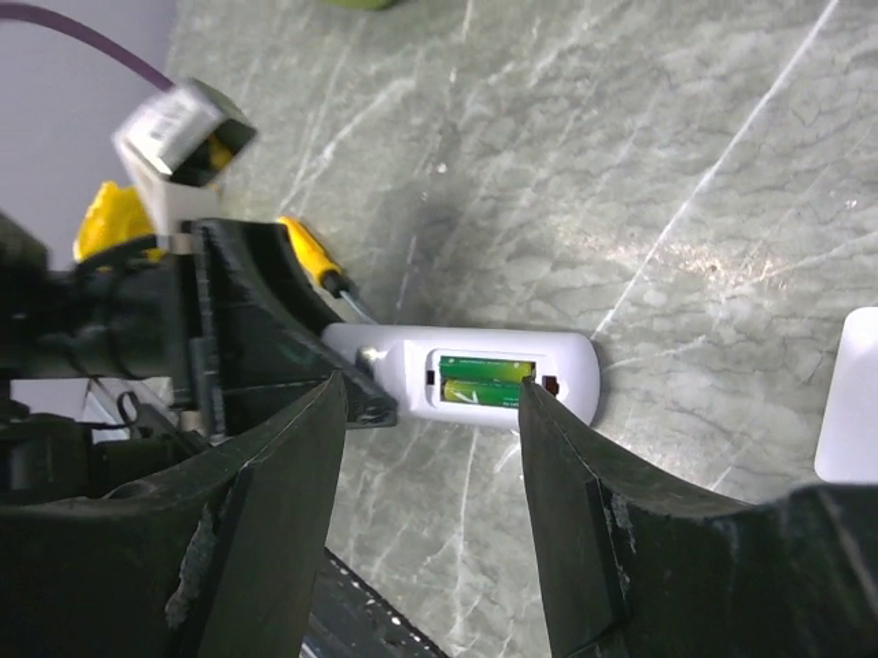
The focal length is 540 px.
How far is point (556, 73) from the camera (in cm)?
27.1
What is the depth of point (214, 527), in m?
0.067
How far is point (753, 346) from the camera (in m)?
0.201
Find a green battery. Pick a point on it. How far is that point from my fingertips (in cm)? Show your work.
Where the fingertips would meet: at (429, 393), depth ≈ 14.9 cm
Green battery: at (471, 369), depth ≈ 24.0 cm
Forward = object depth - fingertip depth = 24.0 - 14.9 = 9.1 cm
Right of the fingertips ≈ 1.5 cm
Down from the fingertips ≈ 0.1 cm
Distance = √(forward² + right² + down²) = √(9.1² + 1.5² + 0.1²) = 9.2 cm
